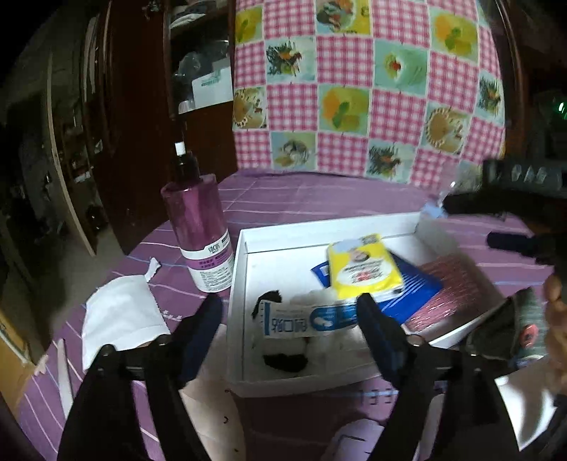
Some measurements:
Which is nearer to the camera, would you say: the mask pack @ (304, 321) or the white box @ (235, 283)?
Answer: The mask pack.
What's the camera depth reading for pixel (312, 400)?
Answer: 135 millimetres.
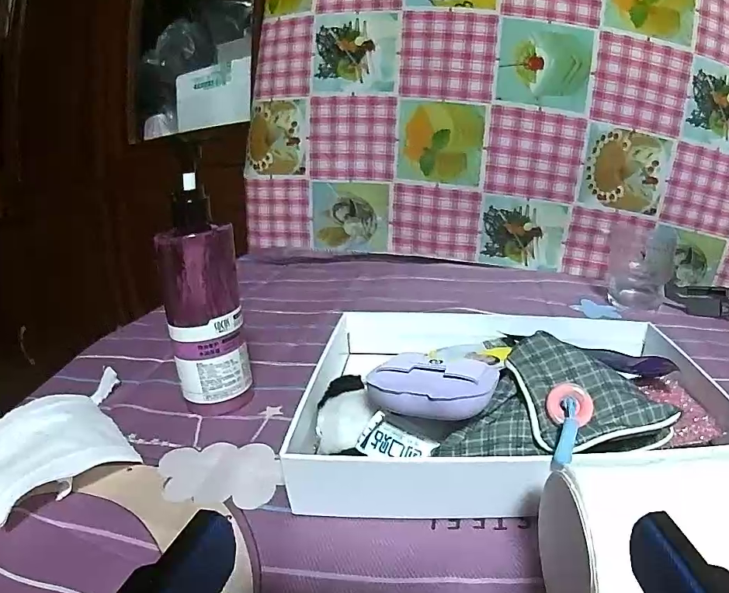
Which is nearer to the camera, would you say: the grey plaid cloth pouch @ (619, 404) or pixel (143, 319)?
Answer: The grey plaid cloth pouch @ (619, 404).
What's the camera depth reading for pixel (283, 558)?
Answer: 200 millimetres.
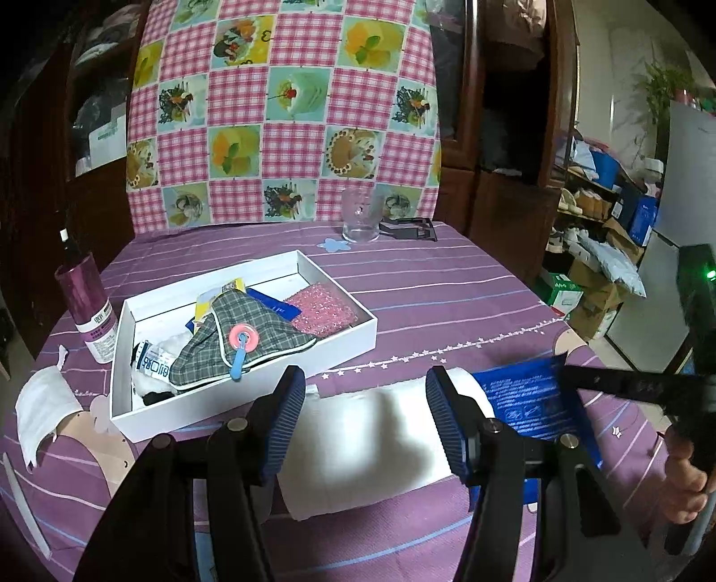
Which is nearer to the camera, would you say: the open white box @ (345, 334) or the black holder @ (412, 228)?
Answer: The open white box.
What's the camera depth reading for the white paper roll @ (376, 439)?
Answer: 144 millimetres.
